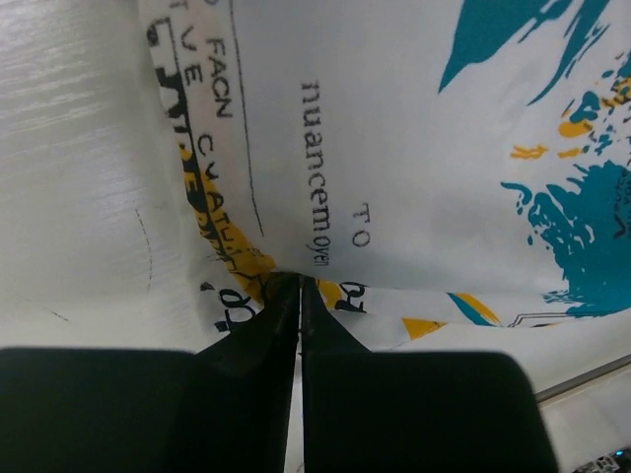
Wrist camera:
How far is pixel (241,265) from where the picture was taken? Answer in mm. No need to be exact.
Roughly 127 mm from the viewpoint.

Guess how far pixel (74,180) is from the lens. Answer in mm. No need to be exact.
Pixel (74,180) sits about 107 mm away.

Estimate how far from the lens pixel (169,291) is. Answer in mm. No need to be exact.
Around 143 mm.

